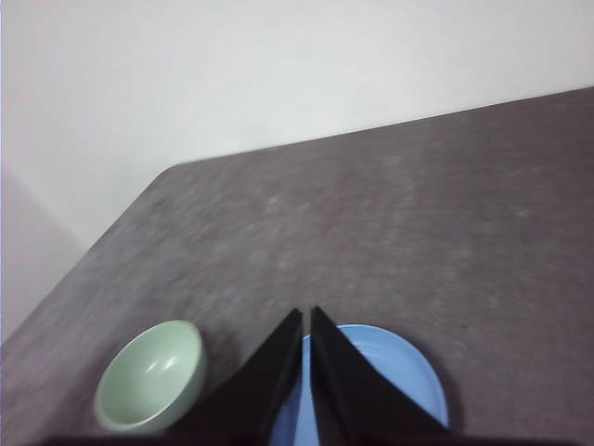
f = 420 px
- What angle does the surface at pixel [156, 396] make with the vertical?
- about 86°
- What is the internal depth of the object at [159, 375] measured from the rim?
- about 50 mm
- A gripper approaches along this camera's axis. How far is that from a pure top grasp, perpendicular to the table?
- about 55°
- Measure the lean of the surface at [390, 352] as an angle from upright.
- about 47°
